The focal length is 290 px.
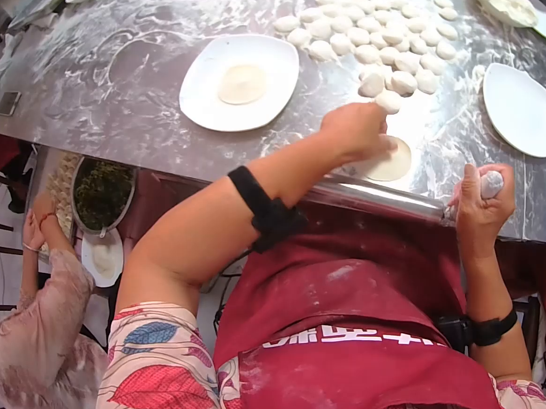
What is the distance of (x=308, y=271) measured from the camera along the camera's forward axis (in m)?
0.380

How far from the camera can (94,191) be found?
2.233 ft

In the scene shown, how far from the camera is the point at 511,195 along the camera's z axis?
230 millimetres

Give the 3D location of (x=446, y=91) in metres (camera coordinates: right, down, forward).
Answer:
(0.271, -0.185, 0.373)

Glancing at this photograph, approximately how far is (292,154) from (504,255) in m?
0.743

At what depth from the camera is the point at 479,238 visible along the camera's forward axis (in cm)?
25.5

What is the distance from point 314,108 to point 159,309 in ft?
1.087

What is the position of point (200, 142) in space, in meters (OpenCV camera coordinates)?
(-0.110, -0.090, 0.413)

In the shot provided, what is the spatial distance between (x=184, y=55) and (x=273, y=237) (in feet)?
1.213

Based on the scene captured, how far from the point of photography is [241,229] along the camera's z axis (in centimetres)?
25.9

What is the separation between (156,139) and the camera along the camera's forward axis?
425 mm

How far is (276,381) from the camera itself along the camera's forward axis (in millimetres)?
209

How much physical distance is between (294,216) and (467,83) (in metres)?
0.379

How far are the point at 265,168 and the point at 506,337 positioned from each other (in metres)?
0.363

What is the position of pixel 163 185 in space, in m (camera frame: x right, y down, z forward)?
(-0.374, -0.060, 0.921)

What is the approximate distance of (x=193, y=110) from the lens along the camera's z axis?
0.408 meters

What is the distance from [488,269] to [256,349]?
0.912ft

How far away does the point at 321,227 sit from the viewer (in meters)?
0.430
